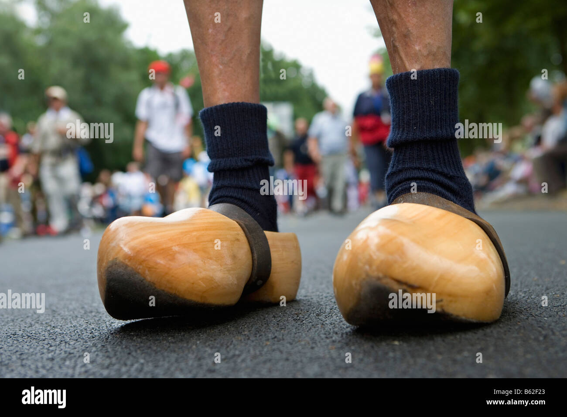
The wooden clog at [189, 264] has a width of 13.0 centimeters.
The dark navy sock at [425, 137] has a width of 8.4 centimeters.
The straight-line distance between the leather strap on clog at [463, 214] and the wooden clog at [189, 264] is 34.7 centimeters.
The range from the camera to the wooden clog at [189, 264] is 112.8 centimeters.
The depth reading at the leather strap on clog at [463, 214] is 112.9 centimeters.
